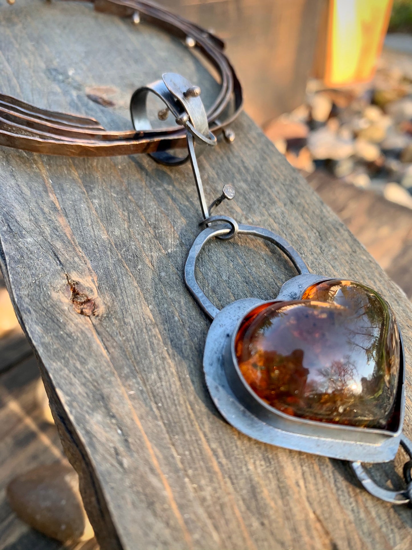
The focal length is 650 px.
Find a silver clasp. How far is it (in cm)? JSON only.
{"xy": [186, 119], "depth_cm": 14.9}
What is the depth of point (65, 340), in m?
0.129
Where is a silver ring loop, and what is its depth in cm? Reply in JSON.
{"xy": [224, 232], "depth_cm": 15.3}
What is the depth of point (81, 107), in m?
0.172
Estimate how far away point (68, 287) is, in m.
0.136
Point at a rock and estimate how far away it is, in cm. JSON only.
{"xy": [52, 502], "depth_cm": 19.5}
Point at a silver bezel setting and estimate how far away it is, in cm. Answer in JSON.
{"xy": [274, 418], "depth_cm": 12.4}
